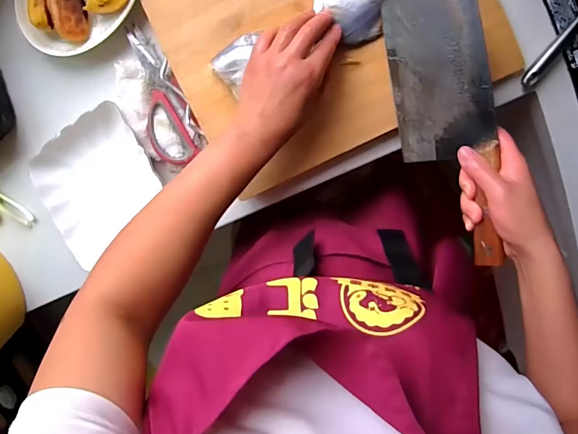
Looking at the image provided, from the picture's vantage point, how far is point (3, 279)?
52.1cm

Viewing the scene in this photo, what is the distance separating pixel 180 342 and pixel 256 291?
0.230ft

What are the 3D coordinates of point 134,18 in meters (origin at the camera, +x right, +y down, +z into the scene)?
(-0.193, -0.237, 0.460)

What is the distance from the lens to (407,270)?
16.22 inches

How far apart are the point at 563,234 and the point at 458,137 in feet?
1.034

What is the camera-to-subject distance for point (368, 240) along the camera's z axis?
18.27 inches

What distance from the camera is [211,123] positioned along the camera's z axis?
47.8 cm

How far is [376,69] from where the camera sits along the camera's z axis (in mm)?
454

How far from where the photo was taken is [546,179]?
0.545 meters

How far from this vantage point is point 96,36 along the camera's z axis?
46.6 centimetres

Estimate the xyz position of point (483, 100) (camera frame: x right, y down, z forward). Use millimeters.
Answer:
(182, -108, 363)

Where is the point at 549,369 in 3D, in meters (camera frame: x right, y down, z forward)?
(0.246, 0.152, 0.340)

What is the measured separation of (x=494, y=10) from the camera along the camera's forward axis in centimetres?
42.2

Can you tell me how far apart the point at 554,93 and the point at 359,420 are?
0.470 metres

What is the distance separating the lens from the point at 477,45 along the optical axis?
0.349 meters

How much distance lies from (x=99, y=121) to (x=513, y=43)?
51.8 centimetres
